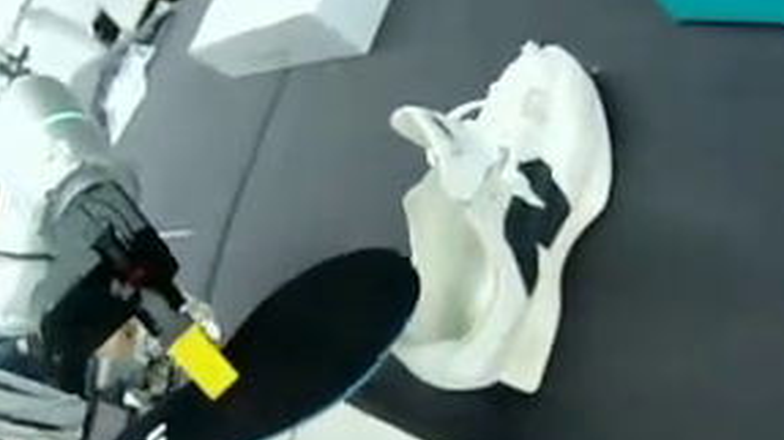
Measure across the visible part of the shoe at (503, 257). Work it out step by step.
True span ≈ 24.9 cm
Edges: (501, 75), (505, 387)
Span in pixels = sqrt((505 - 501)^2 + (387 - 75)^2) = 312 px
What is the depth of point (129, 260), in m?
0.312
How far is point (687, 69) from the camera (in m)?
0.429
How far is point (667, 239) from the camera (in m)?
0.411
